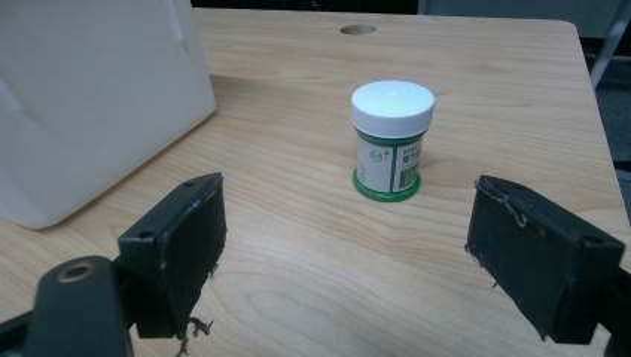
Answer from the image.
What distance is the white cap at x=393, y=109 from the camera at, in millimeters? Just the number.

150

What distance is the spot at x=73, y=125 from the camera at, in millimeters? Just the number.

175

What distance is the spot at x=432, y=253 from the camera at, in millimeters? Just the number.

151

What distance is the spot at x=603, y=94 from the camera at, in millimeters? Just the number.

1415

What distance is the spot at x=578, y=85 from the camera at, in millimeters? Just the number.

266

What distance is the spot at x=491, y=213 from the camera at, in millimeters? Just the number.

85

